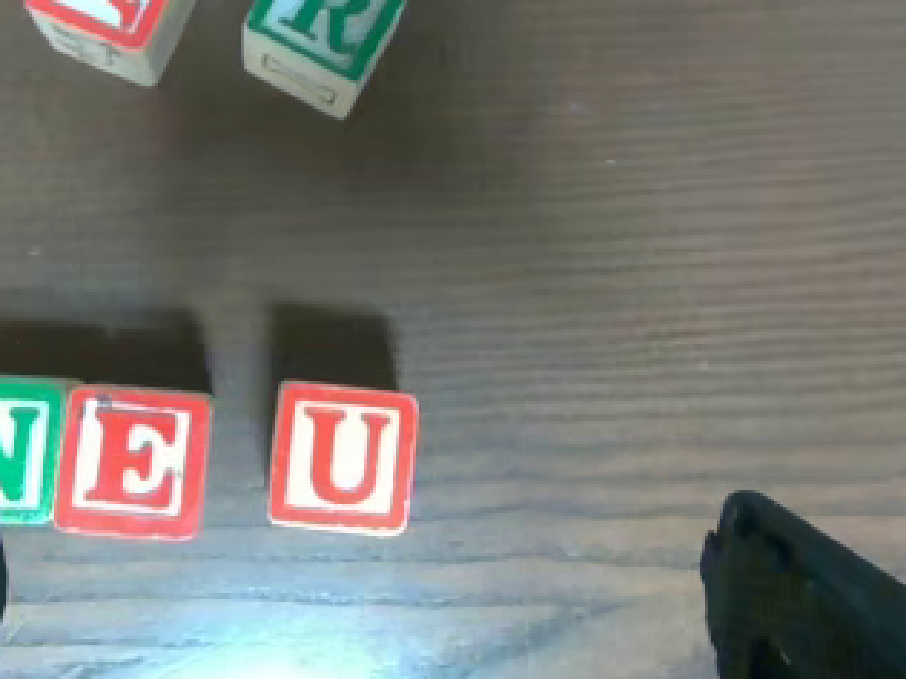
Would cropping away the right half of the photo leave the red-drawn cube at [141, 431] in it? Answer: yes
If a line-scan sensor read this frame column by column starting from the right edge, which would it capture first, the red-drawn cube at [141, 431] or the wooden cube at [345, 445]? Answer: the wooden cube
